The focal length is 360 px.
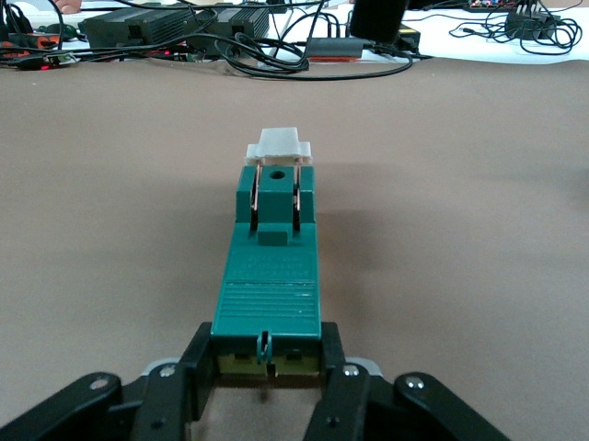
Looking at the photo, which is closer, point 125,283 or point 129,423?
point 129,423

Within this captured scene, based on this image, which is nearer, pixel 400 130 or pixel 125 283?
pixel 125 283

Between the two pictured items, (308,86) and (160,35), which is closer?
(308,86)

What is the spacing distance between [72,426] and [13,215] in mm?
222

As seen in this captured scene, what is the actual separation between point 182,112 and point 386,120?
0.741 ft

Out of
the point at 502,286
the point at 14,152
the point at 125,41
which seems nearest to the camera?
the point at 502,286

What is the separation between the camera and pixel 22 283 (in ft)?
0.656

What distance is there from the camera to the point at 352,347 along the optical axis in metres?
0.165

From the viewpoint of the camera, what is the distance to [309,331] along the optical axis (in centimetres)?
13.9

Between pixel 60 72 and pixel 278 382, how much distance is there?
61.8 cm

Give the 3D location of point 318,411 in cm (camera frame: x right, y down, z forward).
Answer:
(0.5, 4.8, 9.0)

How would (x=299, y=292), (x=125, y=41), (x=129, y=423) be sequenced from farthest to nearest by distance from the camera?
1. (x=125, y=41)
2. (x=299, y=292)
3. (x=129, y=423)

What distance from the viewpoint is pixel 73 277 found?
20.3 cm

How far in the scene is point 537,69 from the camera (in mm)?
519

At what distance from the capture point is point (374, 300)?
0.186 m

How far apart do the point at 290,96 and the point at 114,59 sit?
1.172ft

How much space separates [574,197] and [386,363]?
0.683 ft

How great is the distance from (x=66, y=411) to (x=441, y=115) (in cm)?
39.9

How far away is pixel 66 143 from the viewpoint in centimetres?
34.4

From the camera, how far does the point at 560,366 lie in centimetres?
15.6

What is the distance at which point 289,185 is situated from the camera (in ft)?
0.612

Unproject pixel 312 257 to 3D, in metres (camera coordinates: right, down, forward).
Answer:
(0.007, 0.016, 0.170)

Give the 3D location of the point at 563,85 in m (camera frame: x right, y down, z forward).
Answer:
(0.345, -0.180, 0.458)
